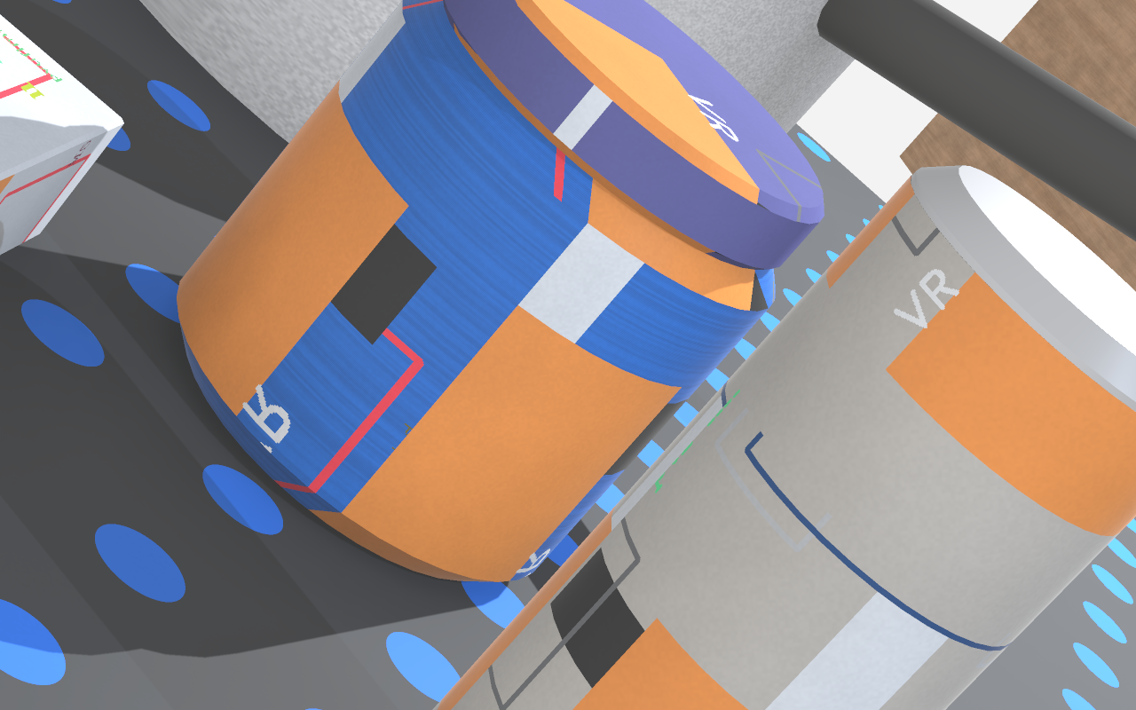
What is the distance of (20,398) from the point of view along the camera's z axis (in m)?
0.418

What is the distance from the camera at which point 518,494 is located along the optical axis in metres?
0.457

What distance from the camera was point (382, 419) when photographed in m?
0.445

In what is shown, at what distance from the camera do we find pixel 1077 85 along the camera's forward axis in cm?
561.5

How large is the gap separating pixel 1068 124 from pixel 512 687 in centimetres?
27.3

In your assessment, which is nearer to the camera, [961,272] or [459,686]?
[961,272]

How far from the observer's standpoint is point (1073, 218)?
5.436m

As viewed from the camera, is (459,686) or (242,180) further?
(242,180)

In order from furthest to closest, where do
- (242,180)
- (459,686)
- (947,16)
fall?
1. (947,16)
2. (242,180)
3. (459,686)

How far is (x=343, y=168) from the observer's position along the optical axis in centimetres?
44.7

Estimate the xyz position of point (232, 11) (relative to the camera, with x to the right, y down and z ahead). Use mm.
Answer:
(-78, -80, 599)

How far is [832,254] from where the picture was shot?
89.2 centimetres

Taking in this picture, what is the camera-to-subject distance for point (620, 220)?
17.06 inches

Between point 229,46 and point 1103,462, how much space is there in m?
0.323

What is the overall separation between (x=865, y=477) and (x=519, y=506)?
0.454 ft

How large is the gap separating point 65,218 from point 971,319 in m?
0.219

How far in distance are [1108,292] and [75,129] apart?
0.187 metres

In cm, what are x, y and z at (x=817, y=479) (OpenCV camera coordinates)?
(3.2, 1.6, 33.2)

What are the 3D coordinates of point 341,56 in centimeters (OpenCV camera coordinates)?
(-5.2, -6.9, 59.4)

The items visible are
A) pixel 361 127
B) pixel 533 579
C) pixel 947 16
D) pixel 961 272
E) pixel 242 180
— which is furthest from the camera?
pixel 947 16

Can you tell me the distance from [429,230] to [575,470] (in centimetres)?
5.4

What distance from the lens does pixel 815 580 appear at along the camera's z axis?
333 mm
